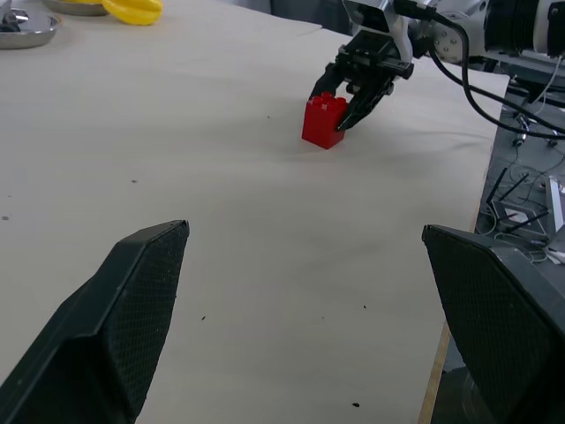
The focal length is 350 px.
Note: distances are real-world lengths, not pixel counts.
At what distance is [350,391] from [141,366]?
0.389 ft

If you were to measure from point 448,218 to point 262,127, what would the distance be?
197 mm

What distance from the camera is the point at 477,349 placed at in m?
0.075

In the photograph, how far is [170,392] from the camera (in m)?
0.143

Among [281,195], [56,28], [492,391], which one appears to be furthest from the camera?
[56,28]

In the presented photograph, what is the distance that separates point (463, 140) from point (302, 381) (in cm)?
34.6

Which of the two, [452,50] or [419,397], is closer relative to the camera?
[419,397]

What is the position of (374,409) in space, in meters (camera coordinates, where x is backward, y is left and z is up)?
(-0.154, -0.041, -0.088)

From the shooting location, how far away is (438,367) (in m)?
0.174

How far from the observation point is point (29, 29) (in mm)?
488

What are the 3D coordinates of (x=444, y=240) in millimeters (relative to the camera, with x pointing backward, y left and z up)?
(-93, -43, -7)

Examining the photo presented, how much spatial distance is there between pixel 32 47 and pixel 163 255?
547 millimetres

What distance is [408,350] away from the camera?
17.9 centimetres

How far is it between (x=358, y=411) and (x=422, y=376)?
40mm

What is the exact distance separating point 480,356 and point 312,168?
24.7 cm

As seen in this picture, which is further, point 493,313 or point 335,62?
point 335,62

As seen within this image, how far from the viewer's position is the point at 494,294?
2.77 inches

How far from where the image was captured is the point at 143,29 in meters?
0.597

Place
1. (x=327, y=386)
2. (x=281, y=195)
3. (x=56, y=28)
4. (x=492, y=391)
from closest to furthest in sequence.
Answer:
(x=492, y=391) < (x=327, y=386) < (x=281, y=195) < (x=56, y=28)

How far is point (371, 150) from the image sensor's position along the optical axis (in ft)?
1.142

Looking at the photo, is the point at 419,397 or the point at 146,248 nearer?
the point at 146,248

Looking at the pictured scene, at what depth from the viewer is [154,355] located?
0.075 metres

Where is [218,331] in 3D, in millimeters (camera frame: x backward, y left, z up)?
(-172, 32, -59)
